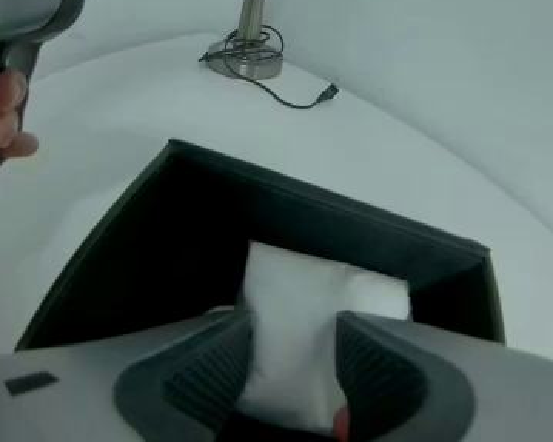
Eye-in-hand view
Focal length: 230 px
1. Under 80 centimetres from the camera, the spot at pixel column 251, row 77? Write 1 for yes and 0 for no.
1
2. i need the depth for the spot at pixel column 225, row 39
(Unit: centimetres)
40.0 centimetres
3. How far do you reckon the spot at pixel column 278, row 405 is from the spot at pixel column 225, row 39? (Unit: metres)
0.569 metres
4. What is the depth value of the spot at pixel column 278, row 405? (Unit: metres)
0.105 metres
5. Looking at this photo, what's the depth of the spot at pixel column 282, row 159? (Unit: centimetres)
27.1 centimetres
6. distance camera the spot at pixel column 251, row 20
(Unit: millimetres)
326 millimetres
